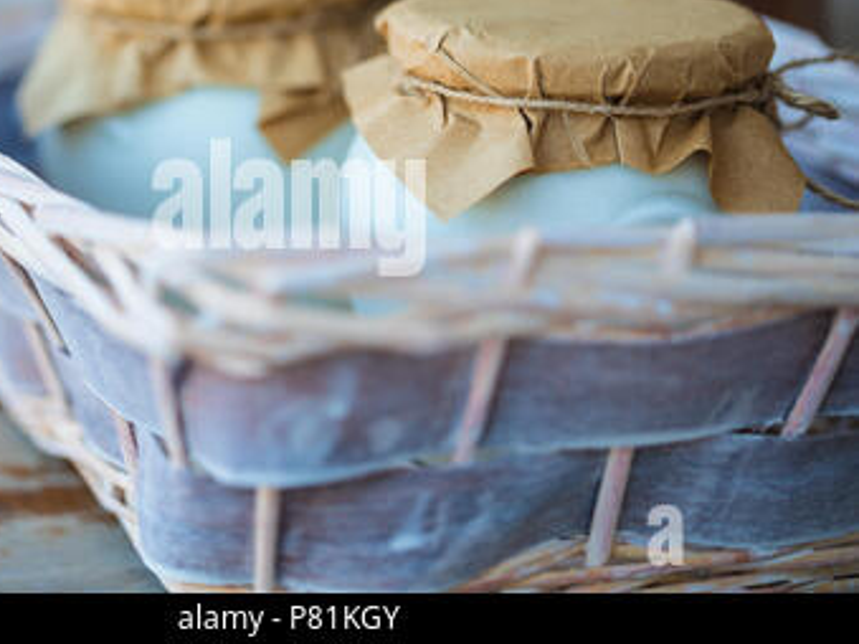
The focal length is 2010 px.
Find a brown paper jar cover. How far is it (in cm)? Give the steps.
Pixel: (568, 67)
Endpoints: (345, 77), (771, 117)
Apparent size = √((771 − 345)² + (117 − 77)²) = 428 px
Physical size ≈ 10.5 cm
Distance from the camera = focal length × physical size / apparent size = 2010 × 10.5 / 428 = 49.3 cm
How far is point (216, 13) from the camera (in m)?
0.587
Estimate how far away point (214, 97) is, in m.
0.588
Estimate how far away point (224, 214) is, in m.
0.571
